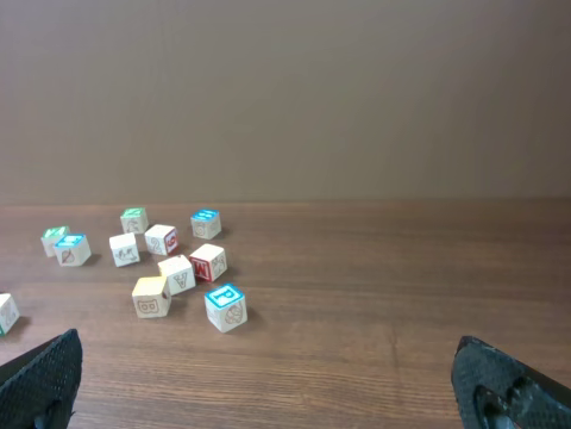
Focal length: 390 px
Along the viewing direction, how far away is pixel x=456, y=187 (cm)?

61.1 centimetres

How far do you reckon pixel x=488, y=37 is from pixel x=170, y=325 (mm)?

530 millimetres

